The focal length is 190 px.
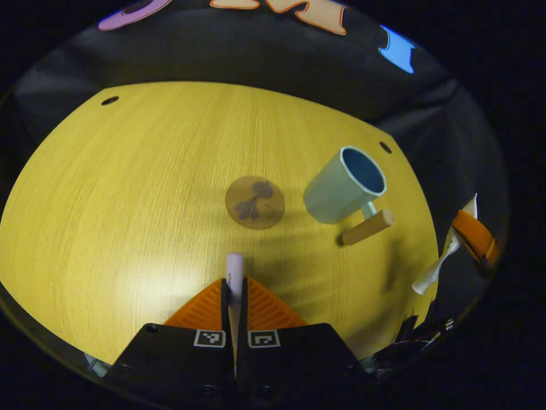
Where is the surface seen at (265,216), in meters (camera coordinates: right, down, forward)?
(-0.009, 0.017, 0.229)

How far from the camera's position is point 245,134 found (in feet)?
0.992

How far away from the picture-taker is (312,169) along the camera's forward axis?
0.305 meters

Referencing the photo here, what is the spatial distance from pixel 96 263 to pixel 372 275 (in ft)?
1.271

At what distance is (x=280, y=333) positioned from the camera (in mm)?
67

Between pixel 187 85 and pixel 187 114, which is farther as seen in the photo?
pixel 187 85

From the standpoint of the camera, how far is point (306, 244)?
0.232m

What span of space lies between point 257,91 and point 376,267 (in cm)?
54.1

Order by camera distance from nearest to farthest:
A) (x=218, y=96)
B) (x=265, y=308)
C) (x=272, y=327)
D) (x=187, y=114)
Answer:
(x=272, y=327) < (x=265, y=308) < (x=187, y=114) < (x=218, y=96)

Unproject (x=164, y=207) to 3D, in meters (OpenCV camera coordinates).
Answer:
(-0.131, 0.003, 0.193)

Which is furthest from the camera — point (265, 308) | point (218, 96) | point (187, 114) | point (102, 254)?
point (218, 96)

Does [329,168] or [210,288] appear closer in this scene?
[210,288]

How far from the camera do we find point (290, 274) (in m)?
0.205

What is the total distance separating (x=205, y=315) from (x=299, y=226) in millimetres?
179

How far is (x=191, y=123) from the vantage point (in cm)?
28.0

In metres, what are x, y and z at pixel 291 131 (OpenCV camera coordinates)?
(0.044, -0.172, 0.350)

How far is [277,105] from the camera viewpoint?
1.319ft

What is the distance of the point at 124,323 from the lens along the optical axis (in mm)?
107

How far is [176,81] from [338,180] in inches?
21.35

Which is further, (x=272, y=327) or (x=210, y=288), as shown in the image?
(x=210, y=288)

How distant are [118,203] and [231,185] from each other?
0.157 meters

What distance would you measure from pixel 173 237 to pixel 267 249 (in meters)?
0.111

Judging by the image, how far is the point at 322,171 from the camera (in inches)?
8.84
